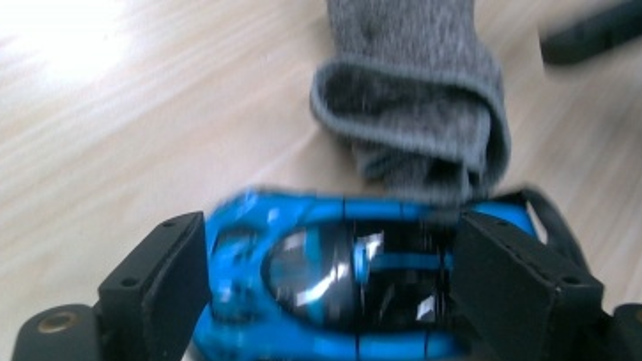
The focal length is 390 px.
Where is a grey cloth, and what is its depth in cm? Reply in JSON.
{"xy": [407, 91], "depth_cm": 16.9}
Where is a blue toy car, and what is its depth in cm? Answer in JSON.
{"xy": [331, 266], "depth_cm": 13.5}
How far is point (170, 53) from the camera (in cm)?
20.6
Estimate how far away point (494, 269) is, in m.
0.078
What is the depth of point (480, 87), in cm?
15.5
